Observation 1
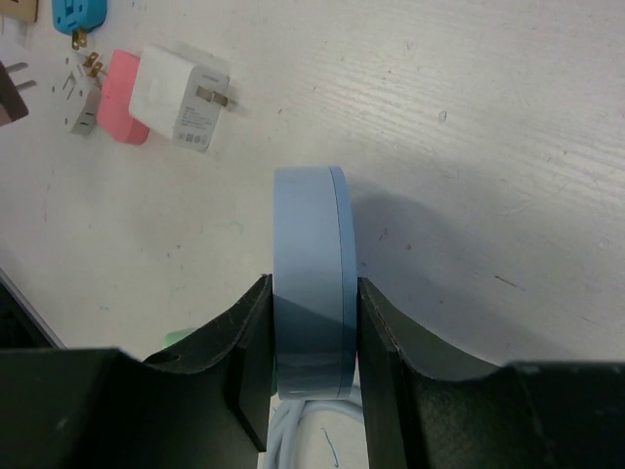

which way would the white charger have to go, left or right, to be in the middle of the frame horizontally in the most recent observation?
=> right
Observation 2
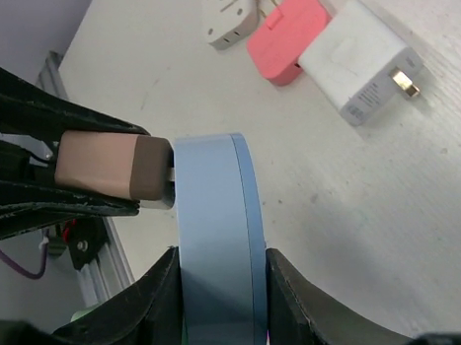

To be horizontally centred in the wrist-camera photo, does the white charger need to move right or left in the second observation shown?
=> left
